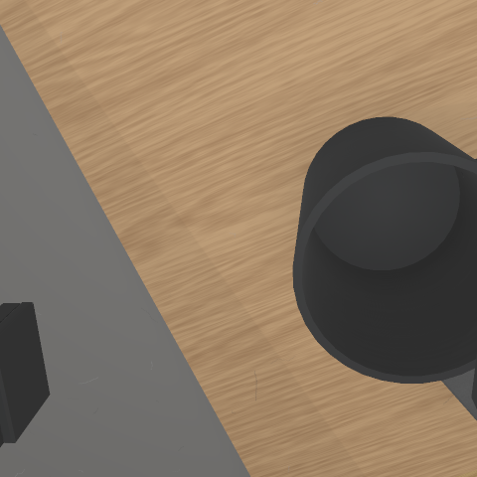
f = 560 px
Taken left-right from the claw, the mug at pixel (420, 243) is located 0.067 m to the right.
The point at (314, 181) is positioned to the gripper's right.
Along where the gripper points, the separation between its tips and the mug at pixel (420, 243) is 0.158 m.
